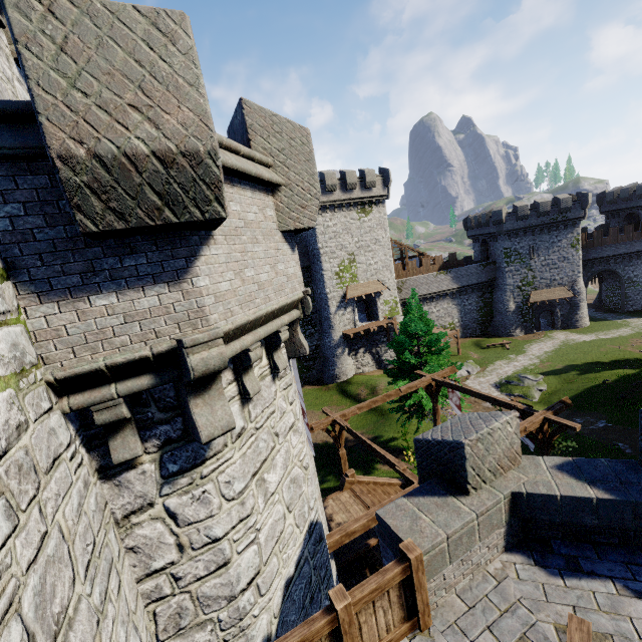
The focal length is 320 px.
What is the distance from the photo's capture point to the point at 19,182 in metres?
3.03

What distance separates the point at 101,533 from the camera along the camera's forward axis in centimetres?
359

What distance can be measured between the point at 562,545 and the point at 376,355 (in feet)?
113

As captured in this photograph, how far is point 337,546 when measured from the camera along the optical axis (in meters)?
8.59

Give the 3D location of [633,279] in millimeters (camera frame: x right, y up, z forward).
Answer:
(43835, 5840, 45031)

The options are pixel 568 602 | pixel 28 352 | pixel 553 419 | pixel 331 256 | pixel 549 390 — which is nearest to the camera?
pixel 28 352

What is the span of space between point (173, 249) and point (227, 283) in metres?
0.84

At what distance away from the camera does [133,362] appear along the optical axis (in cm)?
354

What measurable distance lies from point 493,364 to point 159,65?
1574 inches

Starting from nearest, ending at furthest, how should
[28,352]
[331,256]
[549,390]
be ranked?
[28,352], [549,390], [331,256]

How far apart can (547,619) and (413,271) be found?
41323mm

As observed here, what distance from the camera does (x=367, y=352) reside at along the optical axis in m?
39.0

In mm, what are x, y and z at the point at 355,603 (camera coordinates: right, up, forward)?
(418, -3411, 3877)

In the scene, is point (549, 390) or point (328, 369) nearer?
point (549, 390)

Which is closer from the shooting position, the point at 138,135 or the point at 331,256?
the point at 138,135

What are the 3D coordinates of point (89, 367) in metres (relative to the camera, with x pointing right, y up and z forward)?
(-2.40, -0.48, 3.33)

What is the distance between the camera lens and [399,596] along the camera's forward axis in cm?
426

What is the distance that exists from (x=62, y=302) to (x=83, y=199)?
1.12 metres

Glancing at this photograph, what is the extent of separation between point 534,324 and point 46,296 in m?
51.6

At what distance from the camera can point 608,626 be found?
160 inches

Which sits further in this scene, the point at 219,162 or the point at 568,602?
the point at 568,602

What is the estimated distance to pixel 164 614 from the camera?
175 inches

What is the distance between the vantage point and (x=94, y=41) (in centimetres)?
265
